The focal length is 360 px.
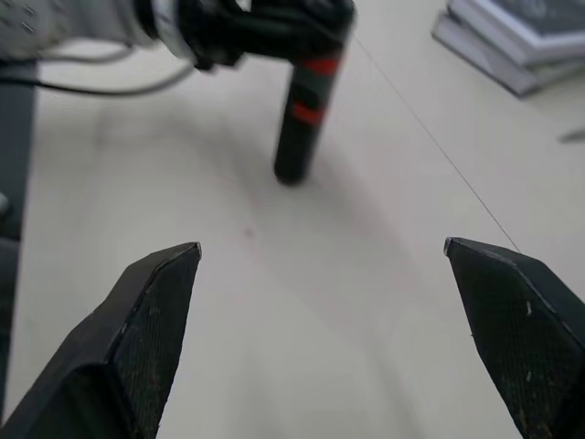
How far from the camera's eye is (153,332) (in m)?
0.069

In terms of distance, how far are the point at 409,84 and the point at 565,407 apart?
1.432 feet

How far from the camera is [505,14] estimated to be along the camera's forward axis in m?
0.431

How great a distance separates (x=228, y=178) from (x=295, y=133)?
7.8 cm

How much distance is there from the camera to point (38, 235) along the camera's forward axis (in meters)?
0.266

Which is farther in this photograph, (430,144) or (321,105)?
(430,144)

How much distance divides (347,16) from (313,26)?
2.1 cm

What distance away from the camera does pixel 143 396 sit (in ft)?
0.212

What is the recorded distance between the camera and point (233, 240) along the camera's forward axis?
27.9 cm

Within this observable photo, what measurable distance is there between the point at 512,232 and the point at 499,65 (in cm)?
24.8

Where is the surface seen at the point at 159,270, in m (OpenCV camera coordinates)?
(-0.027, 0.010, 0.075)

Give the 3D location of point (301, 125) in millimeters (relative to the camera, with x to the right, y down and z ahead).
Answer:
(9, -69, 262)

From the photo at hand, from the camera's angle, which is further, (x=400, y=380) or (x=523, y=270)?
(x=400, y=380)

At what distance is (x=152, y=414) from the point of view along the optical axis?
0.068 m

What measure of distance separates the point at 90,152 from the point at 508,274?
331 millimetres

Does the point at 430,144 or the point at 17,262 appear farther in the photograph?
the point at 430,144

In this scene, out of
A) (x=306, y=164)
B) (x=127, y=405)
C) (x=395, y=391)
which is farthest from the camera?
(x=306, y=164)

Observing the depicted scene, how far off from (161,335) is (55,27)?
254 millimetres

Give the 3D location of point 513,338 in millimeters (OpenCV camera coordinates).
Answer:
(45, 24, 72)

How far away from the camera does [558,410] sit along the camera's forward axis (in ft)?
0.198

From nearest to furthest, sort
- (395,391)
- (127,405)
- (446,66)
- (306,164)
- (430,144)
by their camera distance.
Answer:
(127,405), (395,391), (306,164), (430,144), (446,66)

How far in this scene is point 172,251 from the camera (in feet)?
0.290

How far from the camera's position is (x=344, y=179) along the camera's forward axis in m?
0.329
